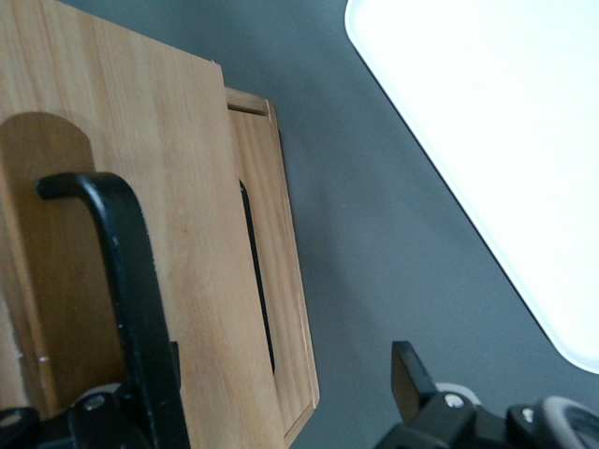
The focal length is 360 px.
### Estimate the camera's range to the spot at pixel [200, 110].
1. 0.209 meters
2. 0.444 meters
3. 0.099 meters
1

### Which object has the greater depth, the spot at pixel [503, 49] or the spot at pixel [351, 79]?
1. the spot at pixel [503, 49]
2. the spot at pixel [351, 79]
2

### depth from camera for the spot at pixel [375, 311]
1. 0.768 meters
2. 0.179 meters
3. 0.086 meters
4. 0.370 meters
4

### Find the depth of the spot at pixel [536, 74].
1. 0.503 meters
2. 0.918 meters
3. 1.675 meters
4. 0.276 meters
4

### what is distance between the spot at pixel [536, 74] and the spot at pixel [503, 49]
1. 0.048 meters
2. 0.033 meters
3. 0.022 meters
4. 0.071 meters
2

